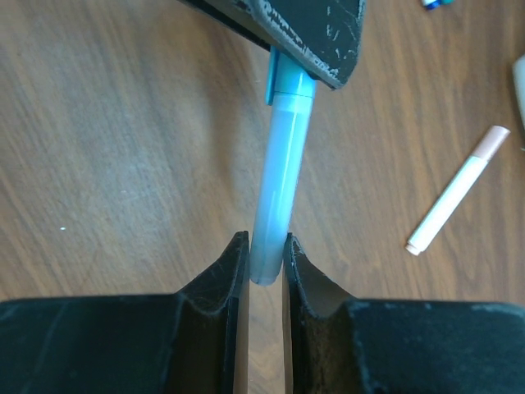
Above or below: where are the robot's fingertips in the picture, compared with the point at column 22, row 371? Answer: above
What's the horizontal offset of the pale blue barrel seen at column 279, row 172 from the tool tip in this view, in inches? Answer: right 0.2 inches
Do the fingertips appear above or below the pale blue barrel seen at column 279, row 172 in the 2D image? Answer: below
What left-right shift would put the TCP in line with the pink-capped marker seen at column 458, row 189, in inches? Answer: right 6.1 inches
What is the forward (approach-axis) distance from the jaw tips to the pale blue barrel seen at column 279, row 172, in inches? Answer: 0.3 inches
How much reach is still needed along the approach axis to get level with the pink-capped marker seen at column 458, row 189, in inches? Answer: 3.6 inches
